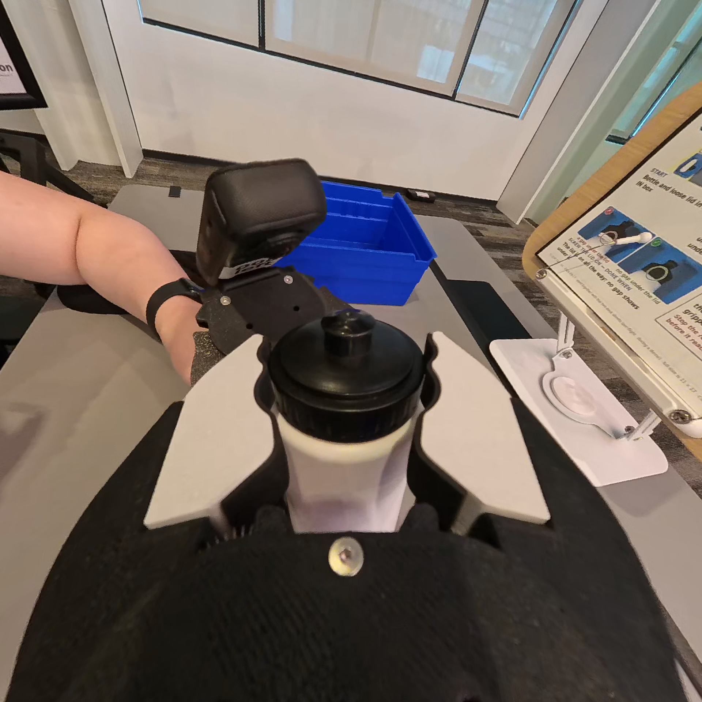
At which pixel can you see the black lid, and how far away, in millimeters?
[345, 380], 106 millimeters

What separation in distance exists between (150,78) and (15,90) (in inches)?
80.80

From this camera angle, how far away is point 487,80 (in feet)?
8.04

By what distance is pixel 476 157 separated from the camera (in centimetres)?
283.5

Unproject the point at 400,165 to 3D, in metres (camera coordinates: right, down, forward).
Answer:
(0.459, -1.728, 2.749)

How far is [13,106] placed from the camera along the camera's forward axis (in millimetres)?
587

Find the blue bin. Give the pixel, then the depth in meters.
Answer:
(364,258), 0.396 meters

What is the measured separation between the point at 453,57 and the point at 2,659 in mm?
3409

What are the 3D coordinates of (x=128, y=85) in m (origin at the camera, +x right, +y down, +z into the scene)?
(-1.504, -1.793, 1.991)

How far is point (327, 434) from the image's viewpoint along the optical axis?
10.9 cm

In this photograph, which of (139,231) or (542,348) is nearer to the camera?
(139,231)

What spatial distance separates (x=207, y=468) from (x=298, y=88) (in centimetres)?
291.7

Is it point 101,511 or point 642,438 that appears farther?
point 642,438

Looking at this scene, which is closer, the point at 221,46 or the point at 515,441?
the point at 515,441

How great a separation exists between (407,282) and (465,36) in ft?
9.78

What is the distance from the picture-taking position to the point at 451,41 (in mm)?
2227

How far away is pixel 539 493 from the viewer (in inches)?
2.53

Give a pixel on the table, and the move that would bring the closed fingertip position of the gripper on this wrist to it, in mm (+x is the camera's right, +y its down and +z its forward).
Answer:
(76, 418), offset (-259, 70, 134)

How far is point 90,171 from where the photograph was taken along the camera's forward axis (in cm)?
200.4

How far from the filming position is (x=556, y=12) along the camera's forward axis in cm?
222.9
